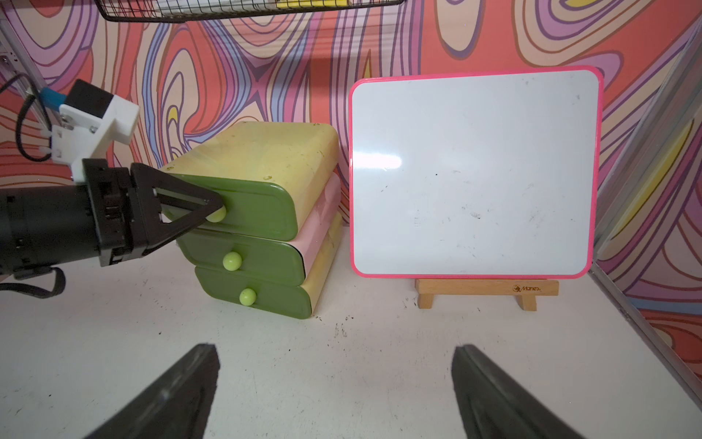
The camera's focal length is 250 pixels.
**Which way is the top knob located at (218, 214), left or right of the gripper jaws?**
left

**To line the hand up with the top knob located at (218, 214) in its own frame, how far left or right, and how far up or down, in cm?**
left 14.3 centimetres / down 3.6 centimetres

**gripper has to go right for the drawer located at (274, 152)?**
no

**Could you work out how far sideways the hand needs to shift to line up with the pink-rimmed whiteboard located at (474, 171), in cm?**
right 19.7 centimetres

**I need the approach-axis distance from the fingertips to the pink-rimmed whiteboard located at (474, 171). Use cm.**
29.1 centimetres

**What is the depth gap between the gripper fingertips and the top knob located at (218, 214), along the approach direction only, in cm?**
19.5 centimetres

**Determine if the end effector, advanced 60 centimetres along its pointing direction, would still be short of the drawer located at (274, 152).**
no

